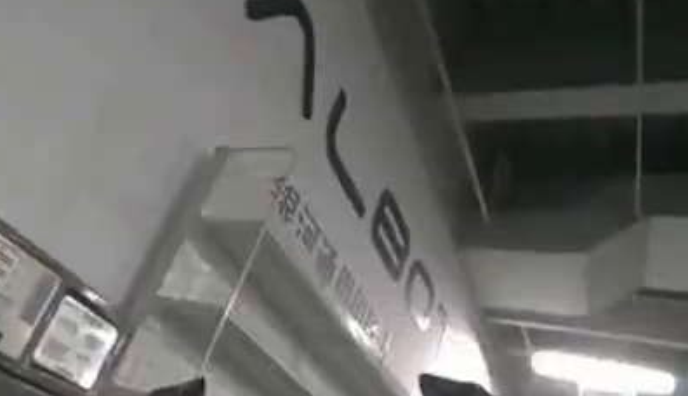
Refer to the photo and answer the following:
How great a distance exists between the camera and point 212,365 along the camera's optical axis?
5.162 feet

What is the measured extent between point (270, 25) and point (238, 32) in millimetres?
151

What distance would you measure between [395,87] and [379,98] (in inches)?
5.92

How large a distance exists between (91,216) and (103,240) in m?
0.07

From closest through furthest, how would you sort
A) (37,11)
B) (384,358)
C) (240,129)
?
1. (37,11)
2. (240,129)
3. (384,358)

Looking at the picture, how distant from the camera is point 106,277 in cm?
132.6

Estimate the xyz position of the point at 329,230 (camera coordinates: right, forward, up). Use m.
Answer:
(-0.060, 2.105, -0.122)

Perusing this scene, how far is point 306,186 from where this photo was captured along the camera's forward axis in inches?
78.46

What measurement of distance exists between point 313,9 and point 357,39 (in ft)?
0.93

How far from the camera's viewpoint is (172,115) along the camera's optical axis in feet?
4.93

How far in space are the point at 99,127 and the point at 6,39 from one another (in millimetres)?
271

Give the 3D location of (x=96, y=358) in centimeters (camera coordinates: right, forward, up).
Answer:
(-28.2, 60.6, -18.2)

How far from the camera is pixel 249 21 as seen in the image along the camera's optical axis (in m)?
1.76

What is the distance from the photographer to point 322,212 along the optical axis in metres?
2.07

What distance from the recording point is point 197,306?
1383 mm

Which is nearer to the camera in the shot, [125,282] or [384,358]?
[125,282]

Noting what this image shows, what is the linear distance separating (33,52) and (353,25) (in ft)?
4.36

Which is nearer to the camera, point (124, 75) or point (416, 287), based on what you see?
point (124, 75)

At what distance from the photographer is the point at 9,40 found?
113.7cm

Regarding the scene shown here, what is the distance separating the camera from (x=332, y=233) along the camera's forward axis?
212.7 centimetres

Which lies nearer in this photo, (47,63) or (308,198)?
(47,63)

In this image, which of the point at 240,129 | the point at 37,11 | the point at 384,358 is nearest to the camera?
the point at 37,11

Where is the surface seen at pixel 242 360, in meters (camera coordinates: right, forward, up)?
(-0.287, 1.542, -0.456)
